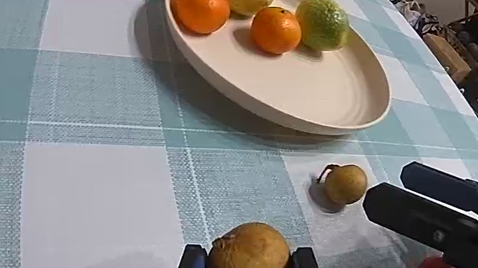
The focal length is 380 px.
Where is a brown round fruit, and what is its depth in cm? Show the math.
Pixel: (246, 260)
Edge pixels: (207, 263), (287, 263)
Size in pixels = 287 - 207 = 80 px
Physical size: about 2.6 cm
Distance from the camera = focal length * physical size / size in pixels = 380 * 2.6 / 80 = 12.3 cm
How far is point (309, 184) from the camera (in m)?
0.235
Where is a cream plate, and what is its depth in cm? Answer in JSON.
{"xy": [308, 91], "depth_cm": 28.9}
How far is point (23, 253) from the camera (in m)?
0.138
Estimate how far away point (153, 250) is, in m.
0.167
